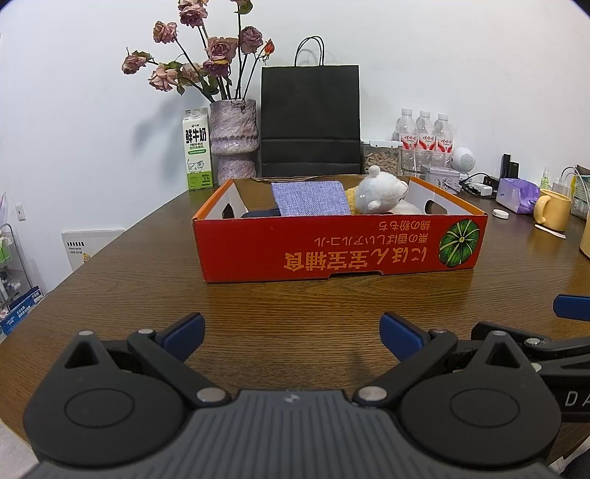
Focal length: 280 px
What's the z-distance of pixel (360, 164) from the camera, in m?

0.685 meters

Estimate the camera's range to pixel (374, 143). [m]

0.655 meters

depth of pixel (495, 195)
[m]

0.679 meters

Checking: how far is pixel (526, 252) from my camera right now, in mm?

329 millimeters

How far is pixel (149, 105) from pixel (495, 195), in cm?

115.1 centimeters

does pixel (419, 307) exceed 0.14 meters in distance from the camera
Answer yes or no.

yes

